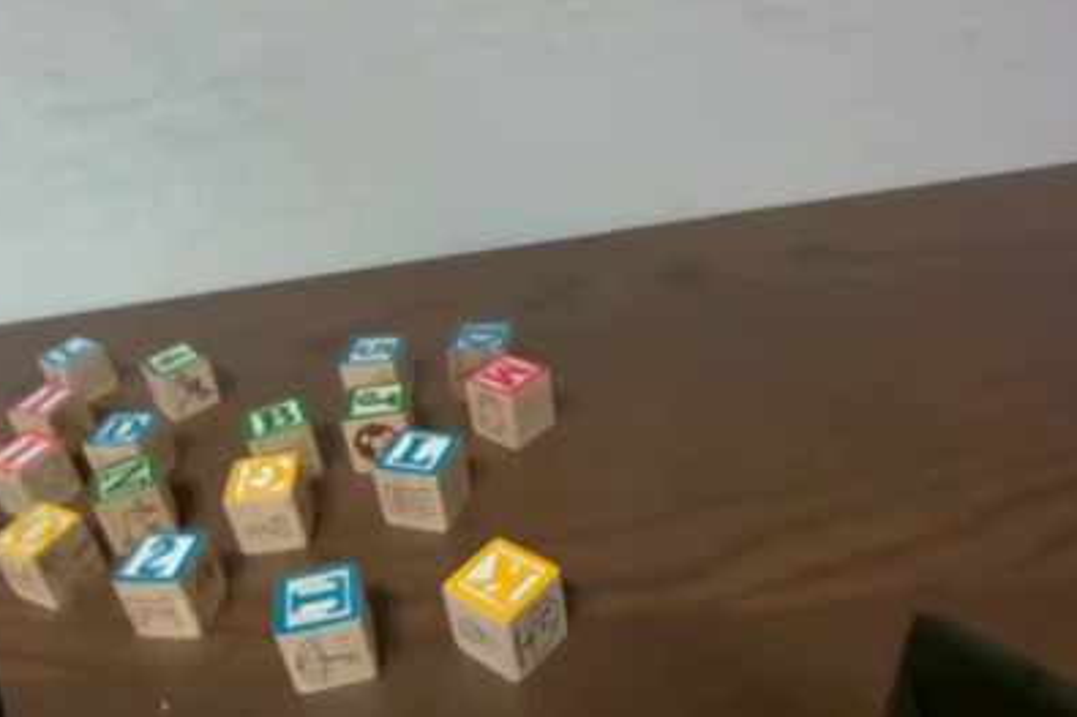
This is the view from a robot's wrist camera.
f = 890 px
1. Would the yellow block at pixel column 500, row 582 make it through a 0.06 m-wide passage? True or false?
true
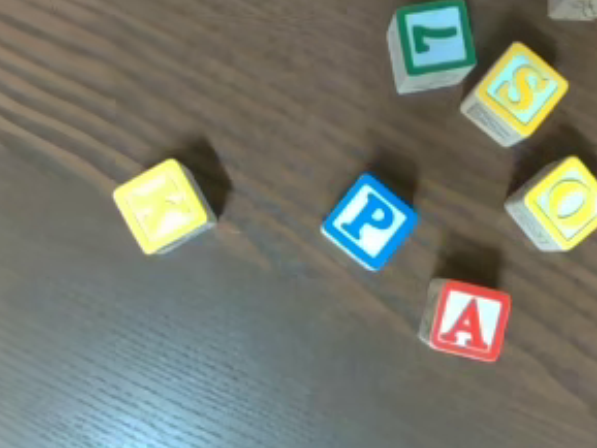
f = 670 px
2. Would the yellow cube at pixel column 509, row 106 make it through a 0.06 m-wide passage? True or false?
true
